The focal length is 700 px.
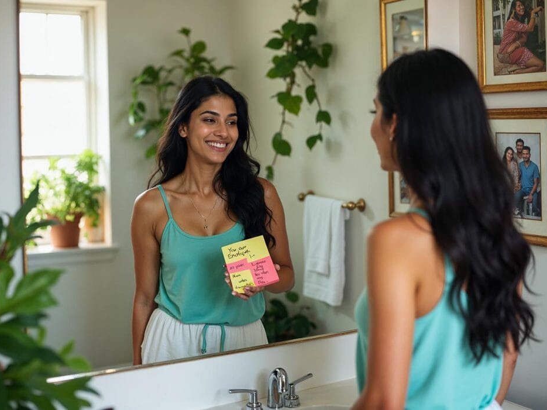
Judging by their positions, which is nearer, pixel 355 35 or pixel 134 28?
pixel 134 28

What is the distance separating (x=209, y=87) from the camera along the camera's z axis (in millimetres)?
1575

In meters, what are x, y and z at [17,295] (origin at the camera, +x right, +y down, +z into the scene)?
(-0.30, 0.11, 0.81)

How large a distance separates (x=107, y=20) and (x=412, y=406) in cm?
100

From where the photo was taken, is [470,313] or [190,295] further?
[190,295]

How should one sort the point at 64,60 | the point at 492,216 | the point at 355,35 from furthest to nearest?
the point at 355,35
the point at 64,60
the point at 492,216

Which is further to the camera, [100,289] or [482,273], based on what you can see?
[100,289]

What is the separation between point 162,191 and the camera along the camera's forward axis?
1572 millimetres

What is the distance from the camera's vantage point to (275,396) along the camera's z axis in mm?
1605

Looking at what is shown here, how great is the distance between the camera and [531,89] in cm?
166

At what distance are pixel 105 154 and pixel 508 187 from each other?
2.81 ft

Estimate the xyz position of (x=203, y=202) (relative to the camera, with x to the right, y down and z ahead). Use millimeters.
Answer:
(-160, -5, 1593)

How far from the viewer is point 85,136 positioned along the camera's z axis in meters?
1.48

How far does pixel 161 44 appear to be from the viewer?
1.55m

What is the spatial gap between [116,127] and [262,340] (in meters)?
0.62

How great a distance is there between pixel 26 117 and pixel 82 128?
4.4 inches

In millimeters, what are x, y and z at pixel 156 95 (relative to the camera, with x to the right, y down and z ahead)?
(-258, -243, 1545)

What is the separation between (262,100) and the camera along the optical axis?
66.4 inches

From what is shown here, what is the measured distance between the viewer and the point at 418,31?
191cm

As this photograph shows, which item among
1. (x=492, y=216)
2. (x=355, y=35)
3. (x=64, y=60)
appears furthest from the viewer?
(x=355, y=35)

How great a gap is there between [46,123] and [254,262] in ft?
1.74

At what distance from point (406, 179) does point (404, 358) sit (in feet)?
0.84

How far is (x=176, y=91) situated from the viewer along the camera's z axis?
156 cm
